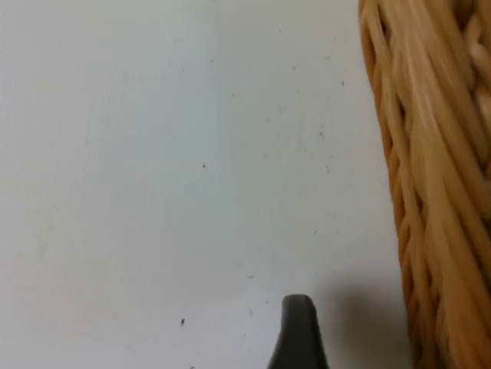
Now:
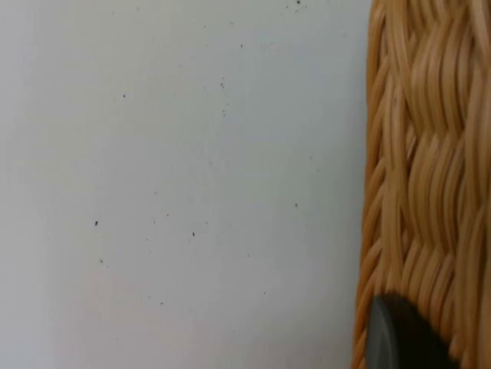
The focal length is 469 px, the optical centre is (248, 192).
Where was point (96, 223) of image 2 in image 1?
[182, 321]
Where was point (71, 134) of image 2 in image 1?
[148, 219]
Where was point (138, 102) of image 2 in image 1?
[222, 171]
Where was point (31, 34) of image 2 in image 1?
[94, 110]
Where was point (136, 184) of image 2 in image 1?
[227, 267]
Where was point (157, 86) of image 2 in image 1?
[243, 148]
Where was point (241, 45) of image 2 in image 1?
[343, 84]
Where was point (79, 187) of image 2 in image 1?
[161, 278]
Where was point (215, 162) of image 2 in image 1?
[321, 231]
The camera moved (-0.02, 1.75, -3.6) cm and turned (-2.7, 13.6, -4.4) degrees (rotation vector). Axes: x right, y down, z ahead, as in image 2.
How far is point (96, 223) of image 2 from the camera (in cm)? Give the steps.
Same point in image 1: (182, 321)
Lens distortion: small
Without the rotation = (182, 321) rotated by (2.7, -13.6, 4.4) degrees = (54, 295)
Shift in y = 295 − 223 = 72 px
Pixels from centre = 295 − 192 = 103 px
Depth = (focal length × move down − pixels from centre × move ahead) / shift = (469 × 1.75 − 103 × (-3.6)) / 72 = (820.75 − (-370.8)) / 72 = 1191.55 / 72 = 16.5 cm
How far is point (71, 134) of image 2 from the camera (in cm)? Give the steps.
Same point in image 1: (148, 219)
Lens distortion: small
Without the rotation = (148, 219) rotated by (2.7, -13.6, 4.4) degrees = (22, 185)
Shift in y = 185 − 134 = 51 px
Pixels from centre = 185 − 192 = -7 px
Depth = (focal length × move down − pixels from centre × move ahead) / shift = (469 × 1.75 − (-7) × (-3.6)) / 51 = (820.75 − 25.2) / 51 = 795.55 / 51 = 15.6 cm
